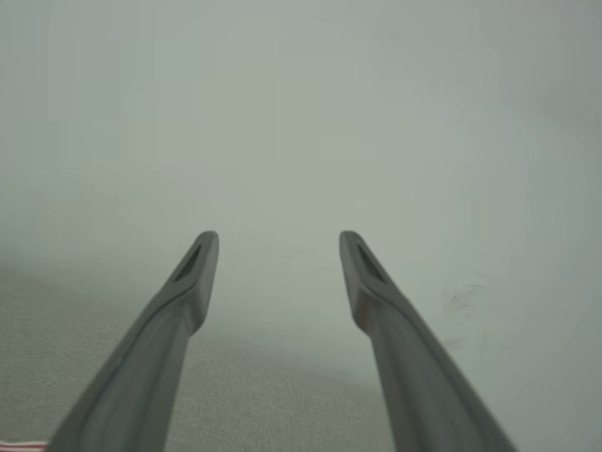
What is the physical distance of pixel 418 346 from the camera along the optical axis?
0.068 metres

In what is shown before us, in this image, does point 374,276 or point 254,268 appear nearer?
point 374,276

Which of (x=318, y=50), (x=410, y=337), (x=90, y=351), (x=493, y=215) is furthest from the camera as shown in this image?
(x=493, y=215)

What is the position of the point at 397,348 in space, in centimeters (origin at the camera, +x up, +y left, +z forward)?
(-2.7, -2.2, 7.0)

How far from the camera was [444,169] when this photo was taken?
0.535m

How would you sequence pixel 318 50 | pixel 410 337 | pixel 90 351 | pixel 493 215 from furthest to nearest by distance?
pixel 493 215 > pixel 318 50 > pixel 90 351 > pixel 410 337

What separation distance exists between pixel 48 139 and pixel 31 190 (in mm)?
115

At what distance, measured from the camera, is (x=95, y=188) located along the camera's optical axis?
1.825ft

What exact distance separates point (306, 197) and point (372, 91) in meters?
0.207

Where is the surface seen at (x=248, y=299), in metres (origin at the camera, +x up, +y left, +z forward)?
(-0.145, 0.106, 0.601)

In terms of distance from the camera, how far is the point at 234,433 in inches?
11.43

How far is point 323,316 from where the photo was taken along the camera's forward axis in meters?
0.605

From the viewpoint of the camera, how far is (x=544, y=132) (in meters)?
0.515

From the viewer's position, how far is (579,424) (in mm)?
641

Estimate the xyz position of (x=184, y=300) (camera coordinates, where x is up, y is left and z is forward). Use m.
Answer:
(-0.020, 0.032, 0.081)

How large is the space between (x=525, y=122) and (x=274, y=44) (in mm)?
432

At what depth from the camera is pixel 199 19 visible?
1.595ft

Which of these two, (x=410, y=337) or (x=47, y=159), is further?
(x=47, y=159)

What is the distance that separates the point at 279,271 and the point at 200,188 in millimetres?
217

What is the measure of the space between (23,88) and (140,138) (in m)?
0.252

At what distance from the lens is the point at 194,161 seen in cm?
54.2

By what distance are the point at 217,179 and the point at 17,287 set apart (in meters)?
0.337

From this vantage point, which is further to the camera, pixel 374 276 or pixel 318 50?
pixel 318 50
